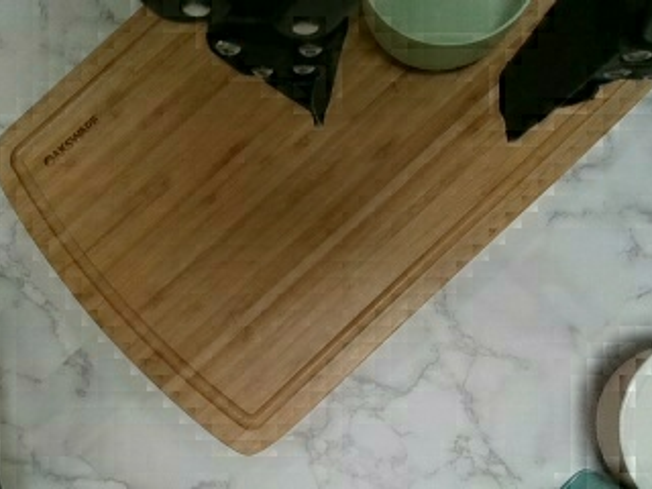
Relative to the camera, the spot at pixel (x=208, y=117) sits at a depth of 18 in.
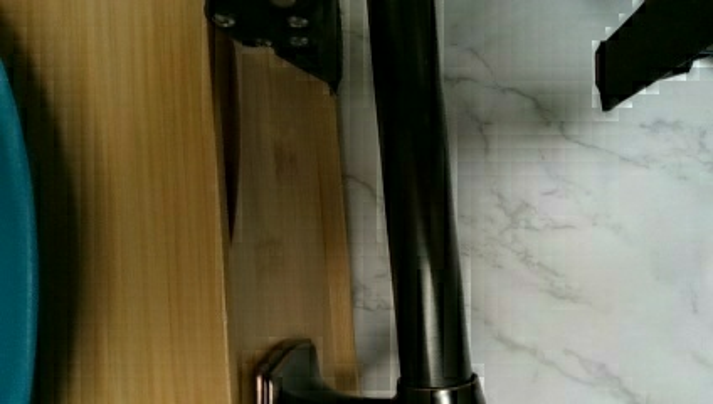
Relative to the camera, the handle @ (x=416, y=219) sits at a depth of 6 in.
